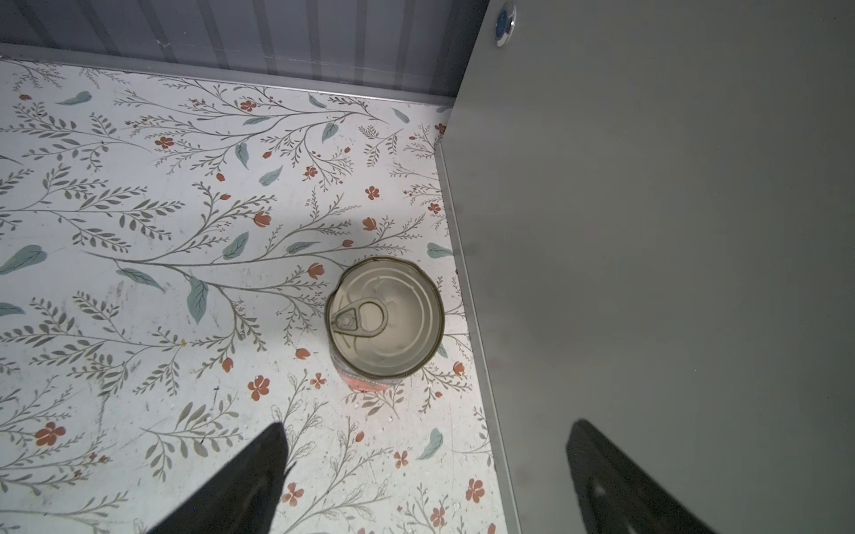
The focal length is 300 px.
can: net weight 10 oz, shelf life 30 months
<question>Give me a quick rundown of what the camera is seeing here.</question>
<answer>A single tin can with a ring-pull lid stands on a white surface printed with leafy branches and small red-orange flowers. A plain grey panel fills the right side, and a darker ribbed grey panel runs along the top left. Two dark, blurred gripper fingers poke in at the bottom edge.</answer>
<question>How far does the pink-labelled tin @ (384, 319) lie from the point of view of this shot? Answer in centimetres.</question>
<answer>approx. 18.5 cm</answer>
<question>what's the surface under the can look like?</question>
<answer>White with a floral and leafy branch print</answer>
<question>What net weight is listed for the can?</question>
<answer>10 oz</answer>
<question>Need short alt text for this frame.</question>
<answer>Ring-pull can on a floral surface beside a grey panel</answer>
